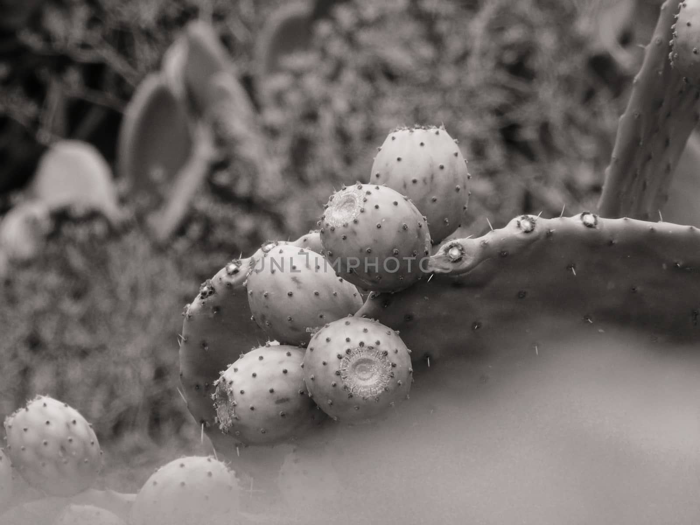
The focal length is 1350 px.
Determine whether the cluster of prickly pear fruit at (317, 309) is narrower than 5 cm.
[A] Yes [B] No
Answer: B
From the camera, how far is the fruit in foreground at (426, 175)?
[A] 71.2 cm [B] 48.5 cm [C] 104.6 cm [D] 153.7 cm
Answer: A
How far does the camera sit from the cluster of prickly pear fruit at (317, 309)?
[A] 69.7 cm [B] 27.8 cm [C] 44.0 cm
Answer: A
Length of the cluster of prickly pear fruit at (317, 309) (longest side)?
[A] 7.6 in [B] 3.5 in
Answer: A
